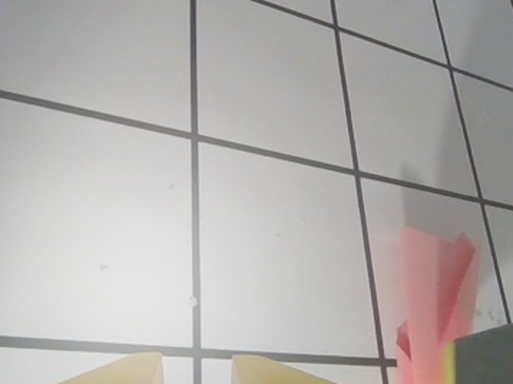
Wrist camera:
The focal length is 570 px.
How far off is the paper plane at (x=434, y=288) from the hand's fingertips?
25.1 cm
